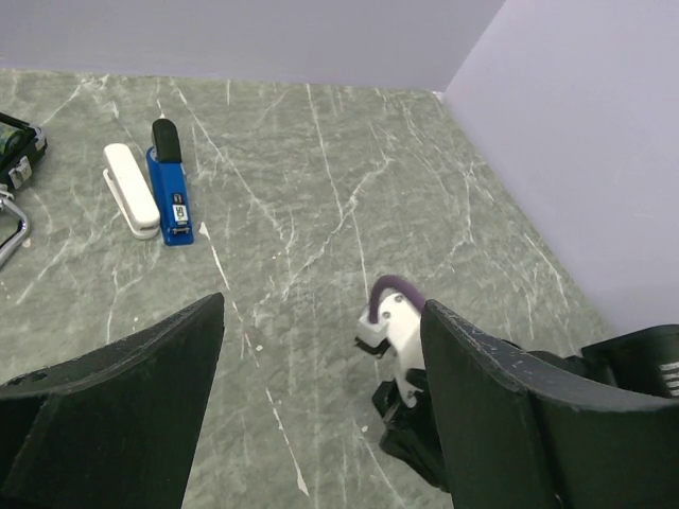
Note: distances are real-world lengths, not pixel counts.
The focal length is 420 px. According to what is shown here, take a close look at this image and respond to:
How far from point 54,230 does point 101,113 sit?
193 mm

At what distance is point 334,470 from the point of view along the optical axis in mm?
409

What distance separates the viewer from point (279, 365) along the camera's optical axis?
0.447 meters

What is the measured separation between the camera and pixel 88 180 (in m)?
0.480

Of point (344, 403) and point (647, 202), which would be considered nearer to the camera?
point (344, 403)

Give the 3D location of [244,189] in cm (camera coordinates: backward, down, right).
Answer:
(-56.3, -9.2, -12.7)

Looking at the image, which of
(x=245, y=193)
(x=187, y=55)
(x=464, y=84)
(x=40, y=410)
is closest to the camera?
(x=40, y=410)

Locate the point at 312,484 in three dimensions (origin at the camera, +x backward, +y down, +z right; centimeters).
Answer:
(-39.5, 21.7, -2.5)

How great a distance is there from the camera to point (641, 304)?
690 millimetres

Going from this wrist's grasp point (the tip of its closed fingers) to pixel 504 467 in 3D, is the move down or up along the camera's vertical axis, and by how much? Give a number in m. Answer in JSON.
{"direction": "down", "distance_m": 0.020}

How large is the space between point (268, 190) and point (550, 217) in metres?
0.549

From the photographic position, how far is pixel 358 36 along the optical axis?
721 mm

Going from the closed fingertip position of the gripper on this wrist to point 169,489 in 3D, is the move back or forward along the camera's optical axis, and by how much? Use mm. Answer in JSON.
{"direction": "back", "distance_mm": 46}

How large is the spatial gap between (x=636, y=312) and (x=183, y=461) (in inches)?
31.69

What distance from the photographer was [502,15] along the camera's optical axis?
0.804 m

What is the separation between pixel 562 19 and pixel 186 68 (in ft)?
2.105

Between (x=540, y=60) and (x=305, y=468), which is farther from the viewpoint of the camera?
(x=540, y=60)

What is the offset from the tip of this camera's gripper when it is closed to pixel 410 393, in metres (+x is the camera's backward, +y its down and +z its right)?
(-0.152, 0.082, 0.058)

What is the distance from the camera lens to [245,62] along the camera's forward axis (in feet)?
2.194

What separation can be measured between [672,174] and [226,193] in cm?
66.1

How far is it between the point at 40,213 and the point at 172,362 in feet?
1.433

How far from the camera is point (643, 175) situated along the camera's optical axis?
656mm

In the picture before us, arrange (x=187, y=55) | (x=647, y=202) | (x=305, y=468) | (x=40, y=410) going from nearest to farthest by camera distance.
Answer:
(x=40, y=410), (x=305, y=468), (x=187, y=55), (x=647, y=202)

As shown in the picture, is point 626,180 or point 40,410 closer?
point 40,410

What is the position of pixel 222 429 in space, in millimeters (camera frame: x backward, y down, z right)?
(-390, 163, -110)

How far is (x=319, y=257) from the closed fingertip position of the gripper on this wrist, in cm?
40.1

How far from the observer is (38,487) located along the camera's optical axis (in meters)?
0.063
